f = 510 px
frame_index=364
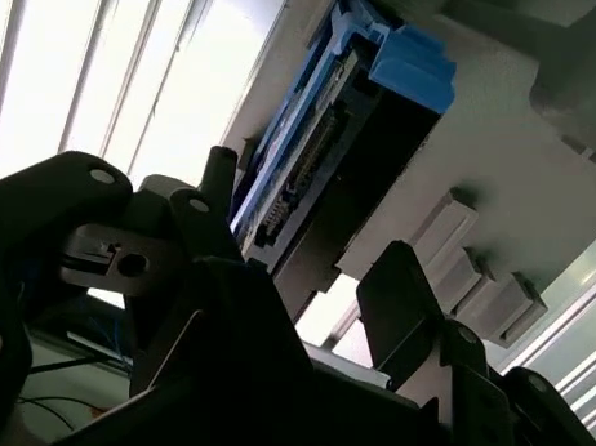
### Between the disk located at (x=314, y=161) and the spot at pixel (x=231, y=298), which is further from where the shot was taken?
the disk located at (x=314, y=161)

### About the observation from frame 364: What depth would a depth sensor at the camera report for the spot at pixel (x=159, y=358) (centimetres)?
approximately 9.6 centimetres

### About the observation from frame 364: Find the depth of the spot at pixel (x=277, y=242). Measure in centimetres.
approximately 12.8 centimetres

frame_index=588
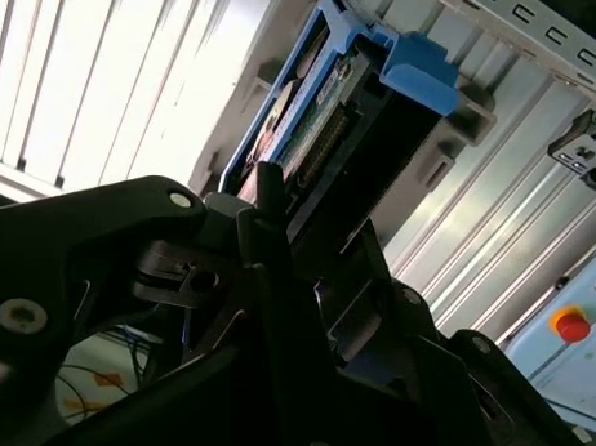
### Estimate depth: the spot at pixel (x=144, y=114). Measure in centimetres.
approximately 47.5 centimetres

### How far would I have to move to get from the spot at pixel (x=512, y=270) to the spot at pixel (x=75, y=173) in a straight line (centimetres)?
approximately 46.4 centimetres

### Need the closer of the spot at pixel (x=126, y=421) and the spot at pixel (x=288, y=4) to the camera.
the spot at pixel (x=126, y=421)

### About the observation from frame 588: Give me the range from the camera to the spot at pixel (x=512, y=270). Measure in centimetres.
approximately 55.0 centimetres

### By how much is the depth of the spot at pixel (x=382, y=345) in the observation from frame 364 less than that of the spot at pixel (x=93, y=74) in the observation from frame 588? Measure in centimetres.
32.3 centimetres

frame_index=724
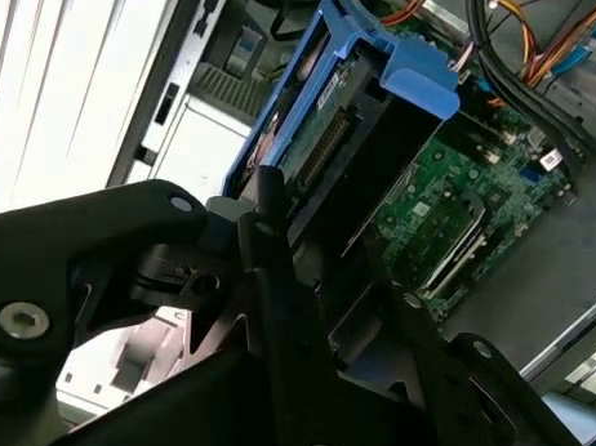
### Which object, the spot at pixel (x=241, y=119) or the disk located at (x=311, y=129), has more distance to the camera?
the spot at pixel (x=241, y=119)

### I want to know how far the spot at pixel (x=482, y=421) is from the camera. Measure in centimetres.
approximately 8.8 centimetres

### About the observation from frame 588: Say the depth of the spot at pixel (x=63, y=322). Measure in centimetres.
approximately 7.0 centimetres

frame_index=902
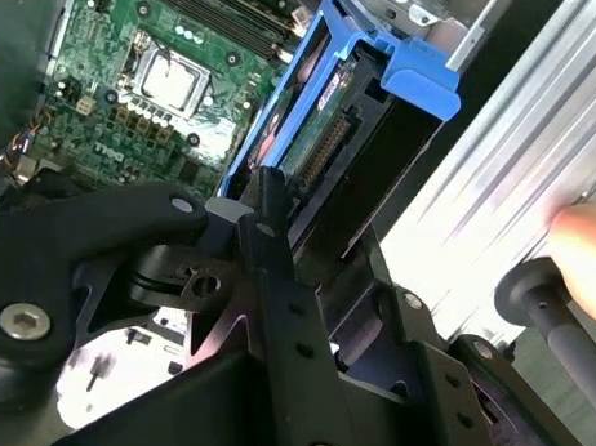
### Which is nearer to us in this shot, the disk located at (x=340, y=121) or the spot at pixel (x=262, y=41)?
the disk located at (x=340, y=121)

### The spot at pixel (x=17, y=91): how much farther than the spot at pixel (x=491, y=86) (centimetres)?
approximately 12.2 centimetres

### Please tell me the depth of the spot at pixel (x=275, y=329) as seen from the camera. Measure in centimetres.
approximately 8.3 centimetres

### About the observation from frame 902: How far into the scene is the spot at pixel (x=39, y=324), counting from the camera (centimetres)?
approximately 6.7 centimetres

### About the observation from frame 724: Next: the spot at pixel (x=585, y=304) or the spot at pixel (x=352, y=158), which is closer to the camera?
the spot at pixel (x=352, y=158)

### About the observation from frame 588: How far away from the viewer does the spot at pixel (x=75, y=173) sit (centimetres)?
approximately 50.3 centimetres

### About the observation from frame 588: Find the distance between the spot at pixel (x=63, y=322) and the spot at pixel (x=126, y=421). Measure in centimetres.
approximately 1.7 centimetres

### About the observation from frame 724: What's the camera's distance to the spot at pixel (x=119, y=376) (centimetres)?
approximately 58.7 centimetres

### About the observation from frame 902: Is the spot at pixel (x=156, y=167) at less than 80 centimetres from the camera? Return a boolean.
true

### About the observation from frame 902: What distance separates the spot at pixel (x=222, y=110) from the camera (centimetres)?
approximately 42.1 centimetres

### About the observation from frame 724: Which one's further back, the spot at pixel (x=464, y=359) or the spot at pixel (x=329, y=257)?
the spot at pixel (x=329, y=257)

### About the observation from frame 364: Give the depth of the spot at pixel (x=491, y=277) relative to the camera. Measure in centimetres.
approximately 28.2 centimetres

